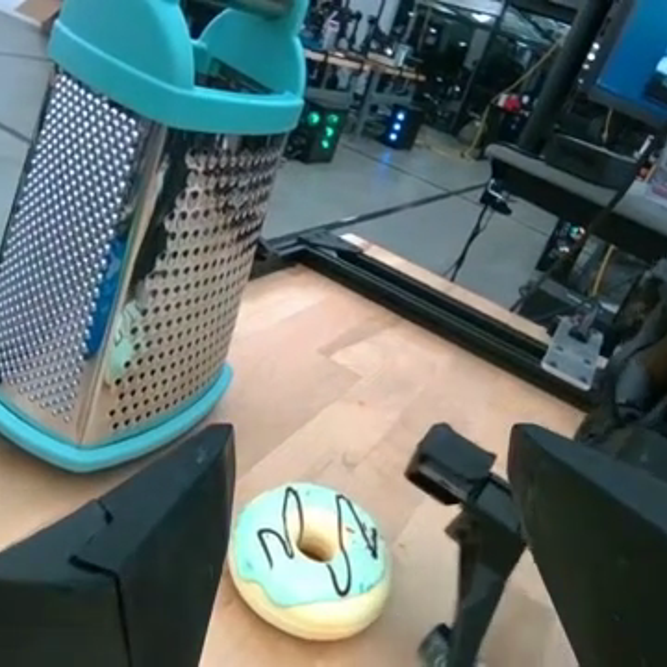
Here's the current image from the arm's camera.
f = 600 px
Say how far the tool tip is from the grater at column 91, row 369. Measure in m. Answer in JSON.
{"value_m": 0.208}
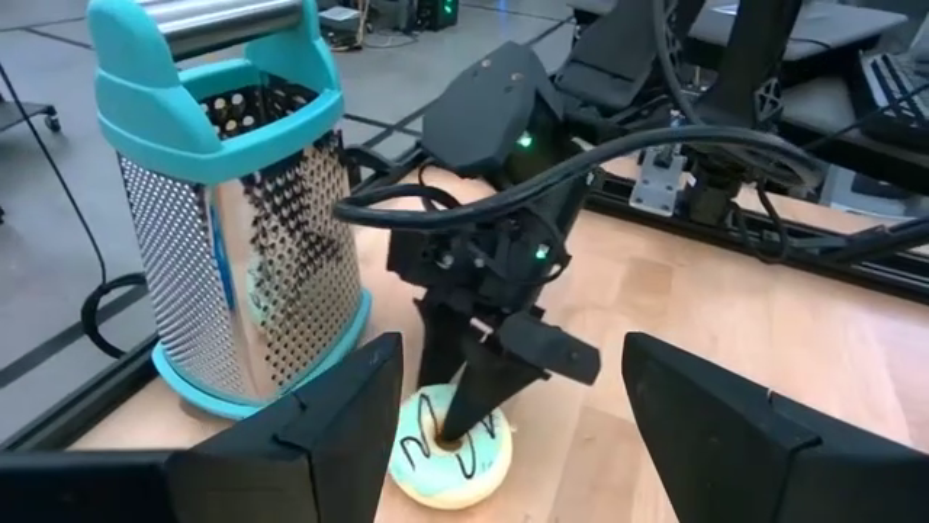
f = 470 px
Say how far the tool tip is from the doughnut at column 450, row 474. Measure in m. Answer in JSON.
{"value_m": 0.203}
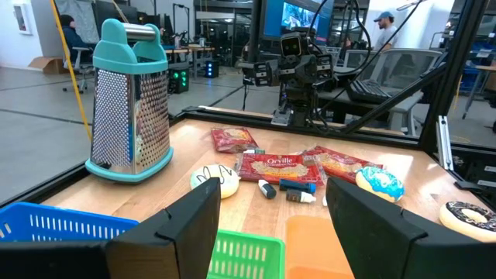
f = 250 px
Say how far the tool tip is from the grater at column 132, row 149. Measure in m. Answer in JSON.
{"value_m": 0.362}
